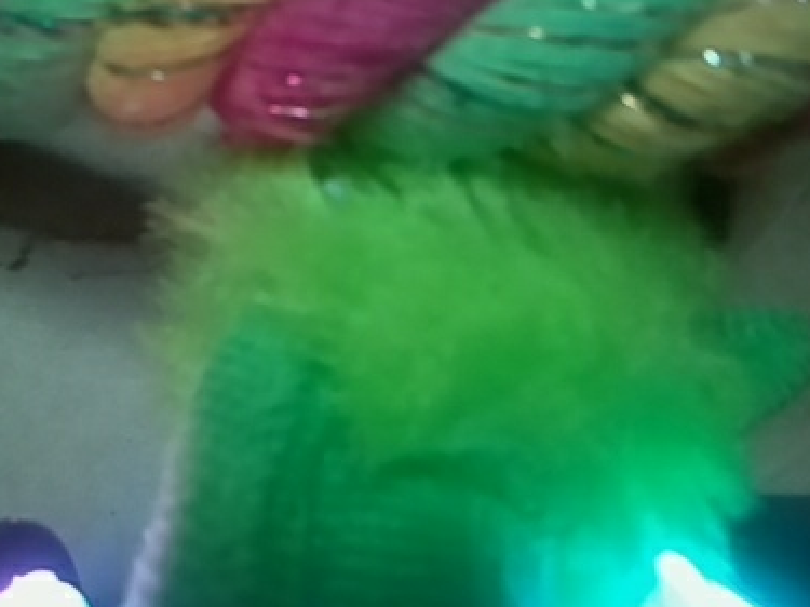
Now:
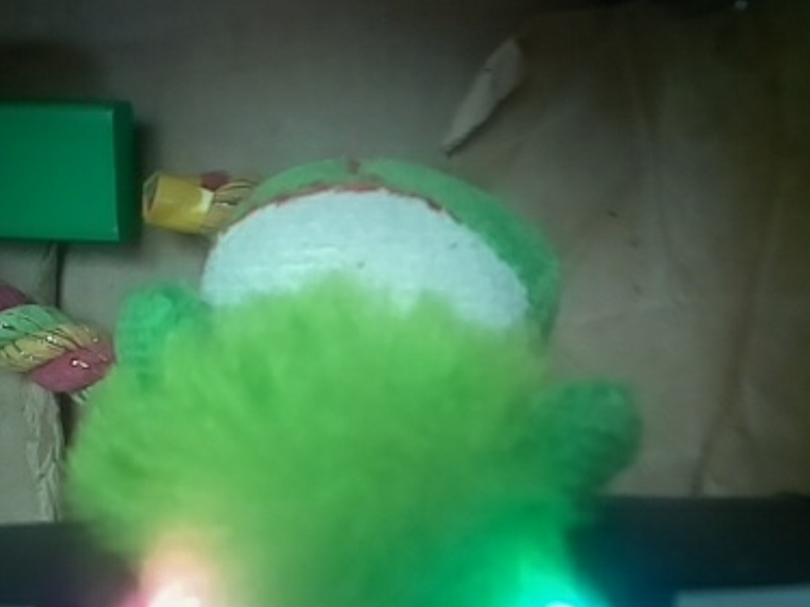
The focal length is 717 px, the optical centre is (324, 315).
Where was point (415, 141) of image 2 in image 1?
hidden
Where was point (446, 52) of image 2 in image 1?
out of view
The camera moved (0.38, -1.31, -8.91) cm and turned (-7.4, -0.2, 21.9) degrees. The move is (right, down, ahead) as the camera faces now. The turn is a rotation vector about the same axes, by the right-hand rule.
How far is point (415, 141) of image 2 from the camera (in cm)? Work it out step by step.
In image 1: hidden, so can't triangulate
Estimated depth ≈ 16.8 cm
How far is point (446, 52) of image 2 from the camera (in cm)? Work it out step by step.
In image 1: out of view, so can't triangulate
Estimated depth ≈ 16.5 cm
